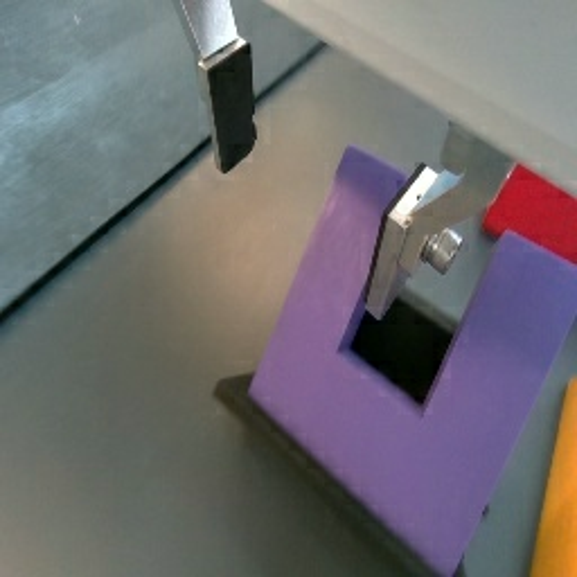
Depth to the spot at (x=553, y=535), please. I need it in meters. Return JSON. Answer: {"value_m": 0.156}
How far is it from the spot at (x=118, y=93) over to the spot at (x=116, y=212)? I need it in meters. Return JSON. Answer: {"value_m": 0.072}
How much distance separates the camera from the spot at (x=116, y=212)? I need it in meters. Return JSON. Answer: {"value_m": 0.260}
